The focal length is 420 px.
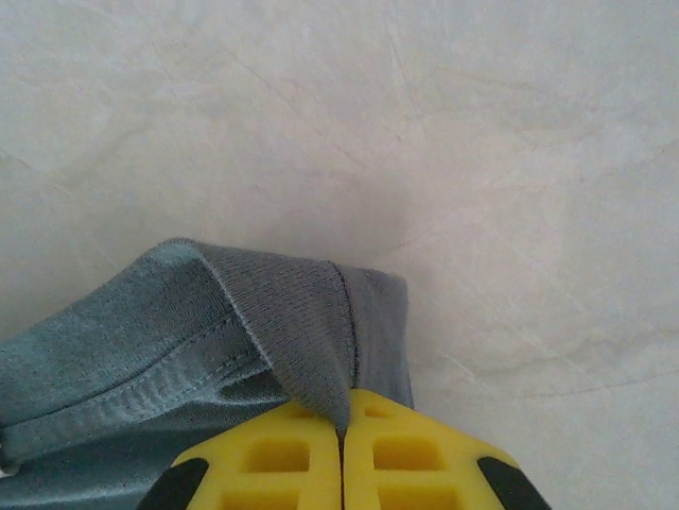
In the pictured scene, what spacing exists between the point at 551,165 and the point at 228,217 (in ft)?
0.37

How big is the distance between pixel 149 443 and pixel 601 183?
0.16m

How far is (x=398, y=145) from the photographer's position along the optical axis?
0.470 ft

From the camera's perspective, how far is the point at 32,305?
0.524ft

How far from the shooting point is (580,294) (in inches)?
5.74

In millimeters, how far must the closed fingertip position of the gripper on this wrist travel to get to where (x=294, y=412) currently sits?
17

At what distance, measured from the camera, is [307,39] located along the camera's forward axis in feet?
0.46

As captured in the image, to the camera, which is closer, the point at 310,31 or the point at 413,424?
the point at 413,424

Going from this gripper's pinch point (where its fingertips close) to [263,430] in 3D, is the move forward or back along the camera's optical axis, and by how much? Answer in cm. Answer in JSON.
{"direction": "back", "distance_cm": 2.0}

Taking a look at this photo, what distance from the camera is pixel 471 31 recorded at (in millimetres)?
137

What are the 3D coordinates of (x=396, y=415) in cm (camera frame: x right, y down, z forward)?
(1.2, 3.0, 7.8)

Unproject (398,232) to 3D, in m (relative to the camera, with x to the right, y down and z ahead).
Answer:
(0.022, -0.009, 0.147)

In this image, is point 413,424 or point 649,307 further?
point 649,307

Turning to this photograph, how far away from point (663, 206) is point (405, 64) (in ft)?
0.33

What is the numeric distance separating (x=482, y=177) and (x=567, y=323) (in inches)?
2.37

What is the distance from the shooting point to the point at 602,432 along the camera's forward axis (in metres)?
0.15

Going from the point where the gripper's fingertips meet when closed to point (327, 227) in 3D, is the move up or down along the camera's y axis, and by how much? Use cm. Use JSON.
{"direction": "up", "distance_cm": 4.5}

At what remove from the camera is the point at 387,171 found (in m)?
0.14

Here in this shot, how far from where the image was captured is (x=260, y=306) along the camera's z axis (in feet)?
0.25

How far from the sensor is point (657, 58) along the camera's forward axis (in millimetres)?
134

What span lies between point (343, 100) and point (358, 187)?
0.098 ft

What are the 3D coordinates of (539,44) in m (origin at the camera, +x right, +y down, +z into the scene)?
(0.068, -0.070, 0.136)

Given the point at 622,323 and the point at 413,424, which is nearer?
the point at 413,424

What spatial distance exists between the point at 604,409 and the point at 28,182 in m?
0.23

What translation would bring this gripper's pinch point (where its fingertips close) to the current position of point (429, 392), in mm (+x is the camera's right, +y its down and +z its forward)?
(33, 15, 61)
